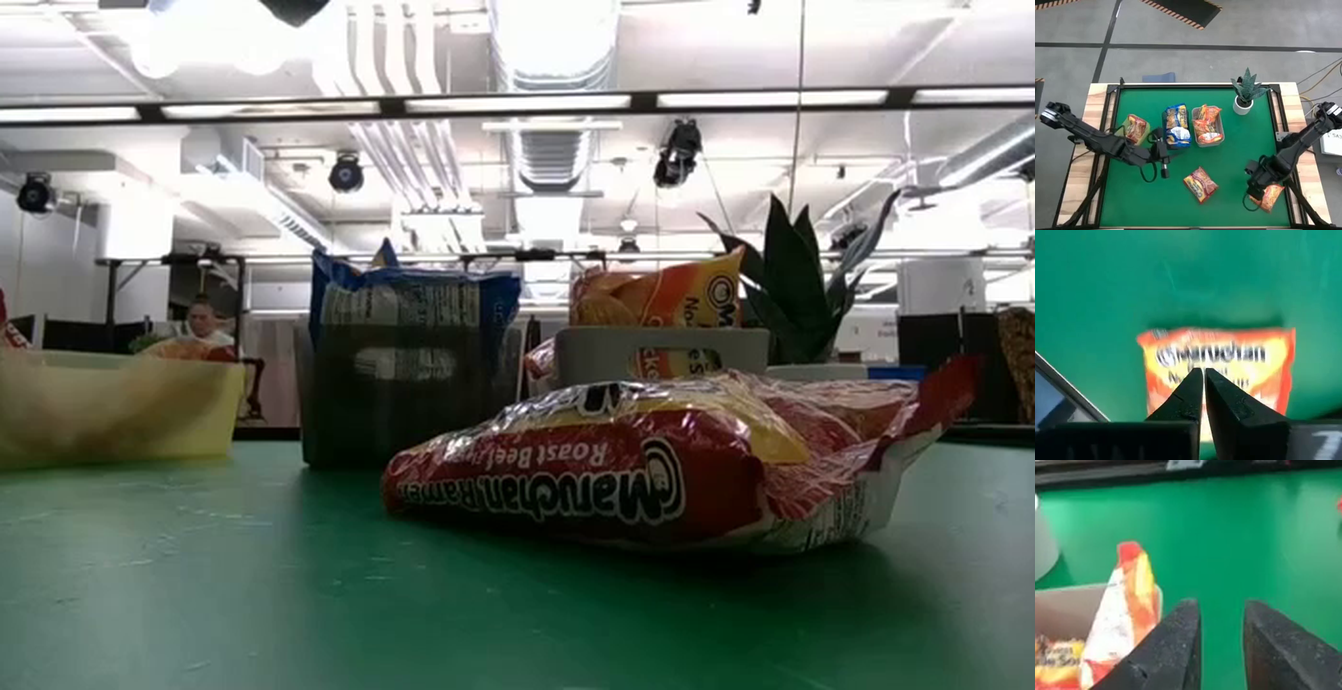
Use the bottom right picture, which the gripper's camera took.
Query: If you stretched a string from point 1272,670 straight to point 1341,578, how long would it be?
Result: 0.388 m
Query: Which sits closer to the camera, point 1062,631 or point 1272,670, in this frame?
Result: point 1272,670
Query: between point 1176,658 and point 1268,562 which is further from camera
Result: point 1268,562
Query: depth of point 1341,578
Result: 0.448 m
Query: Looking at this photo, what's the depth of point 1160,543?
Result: 0.542 m
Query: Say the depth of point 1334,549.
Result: 0.478 m
